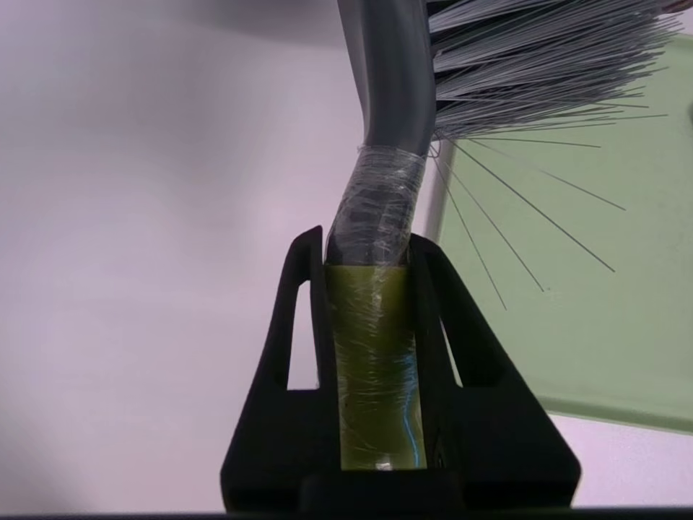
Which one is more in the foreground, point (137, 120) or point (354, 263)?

point (354, 263)

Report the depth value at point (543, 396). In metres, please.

0.344

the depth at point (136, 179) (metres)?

0.321

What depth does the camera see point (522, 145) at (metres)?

0.328

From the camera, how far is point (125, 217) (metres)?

0.323

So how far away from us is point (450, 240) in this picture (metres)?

0.331

